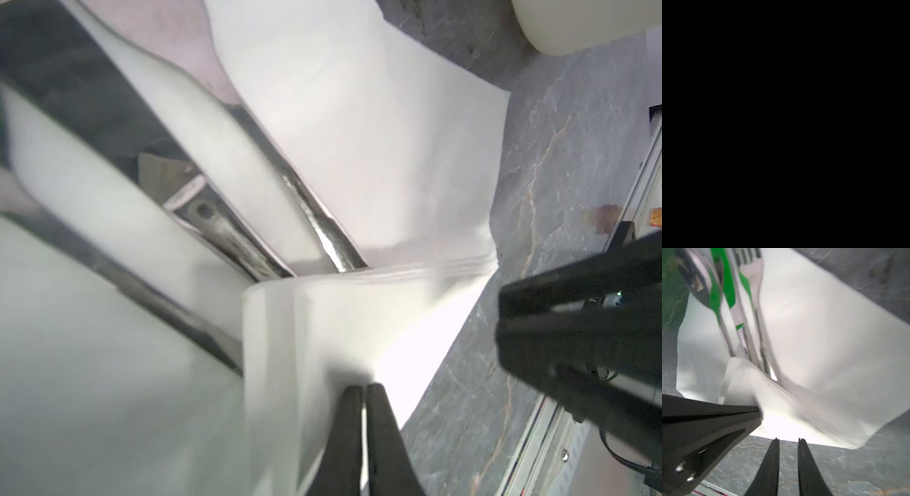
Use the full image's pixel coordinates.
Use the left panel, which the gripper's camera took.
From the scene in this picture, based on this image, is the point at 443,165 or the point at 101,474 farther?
the point at 443,165

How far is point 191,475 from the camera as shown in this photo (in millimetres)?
76

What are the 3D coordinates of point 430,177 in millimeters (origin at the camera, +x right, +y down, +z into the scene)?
(42, -27, 111)

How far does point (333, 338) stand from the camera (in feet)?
0.30

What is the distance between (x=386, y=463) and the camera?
6.1cm

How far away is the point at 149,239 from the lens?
0.07 meters

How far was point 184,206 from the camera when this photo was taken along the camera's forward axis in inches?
2.72

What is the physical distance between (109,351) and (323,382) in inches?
2.19

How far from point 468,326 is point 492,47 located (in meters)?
0.13

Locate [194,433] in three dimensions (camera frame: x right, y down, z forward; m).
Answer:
(-0.034, 0.044, 0.076)

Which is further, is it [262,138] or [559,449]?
[559,449]

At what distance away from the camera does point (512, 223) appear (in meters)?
0.15

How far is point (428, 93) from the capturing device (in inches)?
4.22

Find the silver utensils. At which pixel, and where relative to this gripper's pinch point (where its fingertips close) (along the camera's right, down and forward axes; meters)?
[326,231], offset (-0.010, -0.054, -0.006)

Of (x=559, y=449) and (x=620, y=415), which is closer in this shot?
(x=620, y=415)

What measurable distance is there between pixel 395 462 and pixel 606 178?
1.026 feet

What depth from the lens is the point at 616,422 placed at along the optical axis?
0.06 m

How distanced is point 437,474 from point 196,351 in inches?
5.25
